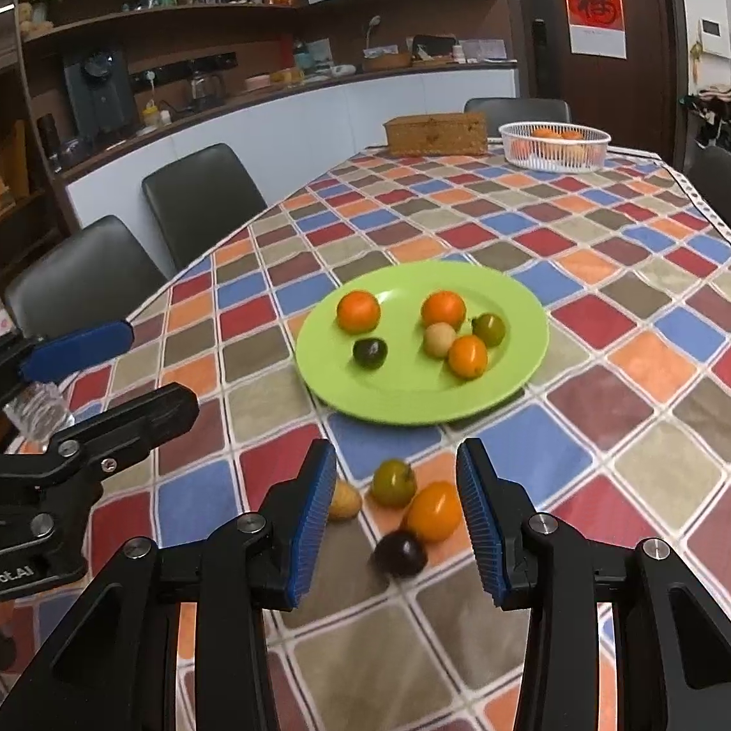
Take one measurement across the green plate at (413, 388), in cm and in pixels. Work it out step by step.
True size ≈ 21.3 cm
Opposite edges: (296, 360), (547, 326)
Apparent size = sqrt((547 - 296)^2 + (360 - 326)^2) = 253 px
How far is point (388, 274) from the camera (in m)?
0.418
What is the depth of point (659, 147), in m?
1.754
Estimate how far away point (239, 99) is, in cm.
132.0
